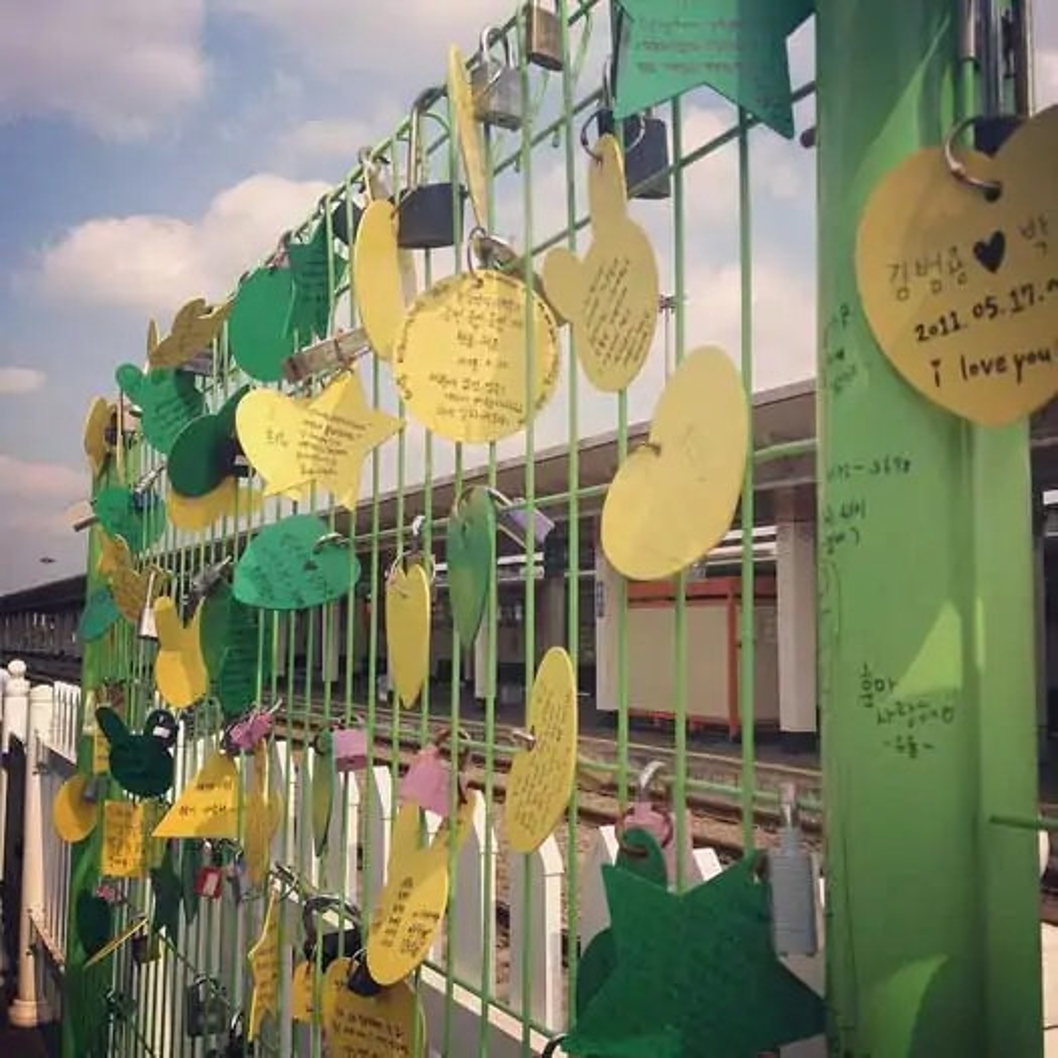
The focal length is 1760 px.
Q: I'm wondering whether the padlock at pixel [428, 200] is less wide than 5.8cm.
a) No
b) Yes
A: b)
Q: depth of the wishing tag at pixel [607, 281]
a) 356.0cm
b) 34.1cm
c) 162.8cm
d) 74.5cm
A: d)
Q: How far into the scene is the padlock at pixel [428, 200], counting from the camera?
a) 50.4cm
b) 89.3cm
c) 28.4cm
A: b)
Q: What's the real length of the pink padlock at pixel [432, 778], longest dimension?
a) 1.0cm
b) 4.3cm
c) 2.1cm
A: b)
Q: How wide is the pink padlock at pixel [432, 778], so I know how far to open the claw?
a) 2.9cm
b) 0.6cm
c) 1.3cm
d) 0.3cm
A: a)
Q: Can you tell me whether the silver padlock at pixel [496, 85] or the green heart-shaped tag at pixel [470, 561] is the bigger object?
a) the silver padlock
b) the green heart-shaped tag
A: b)
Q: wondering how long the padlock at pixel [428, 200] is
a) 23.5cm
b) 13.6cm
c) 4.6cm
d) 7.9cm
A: d)
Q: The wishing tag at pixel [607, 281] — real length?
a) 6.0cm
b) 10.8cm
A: b)
